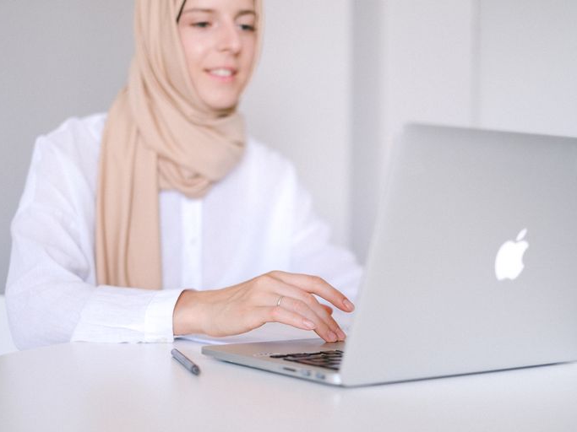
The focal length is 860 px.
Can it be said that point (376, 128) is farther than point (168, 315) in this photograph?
Yes

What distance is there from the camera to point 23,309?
1.57m

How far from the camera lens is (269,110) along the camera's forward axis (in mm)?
3446

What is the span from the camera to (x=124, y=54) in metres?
3.19

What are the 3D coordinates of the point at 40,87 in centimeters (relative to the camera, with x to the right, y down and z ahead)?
(-85, -44, 298)

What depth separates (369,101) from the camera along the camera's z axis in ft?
11.3

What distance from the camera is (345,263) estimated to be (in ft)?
7.03

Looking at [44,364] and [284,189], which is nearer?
[44,364]

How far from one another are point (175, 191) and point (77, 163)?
308 millimetres

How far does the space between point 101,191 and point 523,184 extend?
1.42 metres

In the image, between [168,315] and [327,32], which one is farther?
[327,32]

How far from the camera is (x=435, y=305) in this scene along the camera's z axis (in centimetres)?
84

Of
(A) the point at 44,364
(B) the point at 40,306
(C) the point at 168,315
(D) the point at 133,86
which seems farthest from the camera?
(D) the point at 133,86

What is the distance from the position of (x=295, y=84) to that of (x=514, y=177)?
8.64 feet

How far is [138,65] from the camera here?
88.8 inches

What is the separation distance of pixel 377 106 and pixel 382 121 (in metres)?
0.06

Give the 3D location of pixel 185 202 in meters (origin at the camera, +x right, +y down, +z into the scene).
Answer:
(-0.27, -0.03, 2.29)

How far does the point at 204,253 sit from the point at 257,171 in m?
0.29

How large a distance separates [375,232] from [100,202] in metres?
1.43

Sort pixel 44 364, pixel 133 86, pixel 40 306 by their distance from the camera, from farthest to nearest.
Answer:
1. pixel 133 86
2. pixel 40 306
3. pixel 44 364

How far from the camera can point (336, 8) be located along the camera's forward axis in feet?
11.0

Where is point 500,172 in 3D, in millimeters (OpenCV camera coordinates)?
(202, -41, 821)

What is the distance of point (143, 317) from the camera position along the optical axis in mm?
1235
